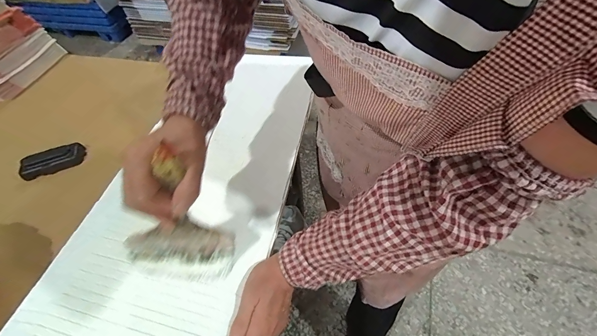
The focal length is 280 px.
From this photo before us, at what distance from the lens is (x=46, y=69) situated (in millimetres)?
786

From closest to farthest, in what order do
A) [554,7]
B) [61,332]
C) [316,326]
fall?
[554,7] → [61,332] → [316,326]

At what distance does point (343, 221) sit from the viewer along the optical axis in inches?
11.98

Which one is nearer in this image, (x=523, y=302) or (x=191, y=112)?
(x=191, y=112)

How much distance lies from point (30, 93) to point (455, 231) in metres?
1.012

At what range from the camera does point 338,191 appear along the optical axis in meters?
0.521

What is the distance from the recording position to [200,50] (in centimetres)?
32.8

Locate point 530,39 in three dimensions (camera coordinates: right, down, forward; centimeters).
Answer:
(11.2, -6.2, 13.6)

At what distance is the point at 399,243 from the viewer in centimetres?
26.5

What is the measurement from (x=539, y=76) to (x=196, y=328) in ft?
1.282

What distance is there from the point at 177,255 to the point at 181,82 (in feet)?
0.673

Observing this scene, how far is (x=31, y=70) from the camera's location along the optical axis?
76.0cm

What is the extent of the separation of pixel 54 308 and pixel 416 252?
1.438ft

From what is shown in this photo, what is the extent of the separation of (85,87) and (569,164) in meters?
1.078

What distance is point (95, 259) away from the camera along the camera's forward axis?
1.292 feet

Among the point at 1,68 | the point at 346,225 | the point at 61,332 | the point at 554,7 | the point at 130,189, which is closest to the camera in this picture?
the point at 554,7

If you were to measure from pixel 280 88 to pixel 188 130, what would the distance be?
41.5cm

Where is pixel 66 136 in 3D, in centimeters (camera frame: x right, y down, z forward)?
(-67.5, -9.1, 82.2)

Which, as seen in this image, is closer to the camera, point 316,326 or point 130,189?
point 130,189

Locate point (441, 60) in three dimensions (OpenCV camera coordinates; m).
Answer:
(0.084, -0.063, 0.166)

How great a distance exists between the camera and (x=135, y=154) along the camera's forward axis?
0.857ft

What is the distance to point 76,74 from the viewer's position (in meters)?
0.837

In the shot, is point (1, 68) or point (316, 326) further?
point (316, 326)
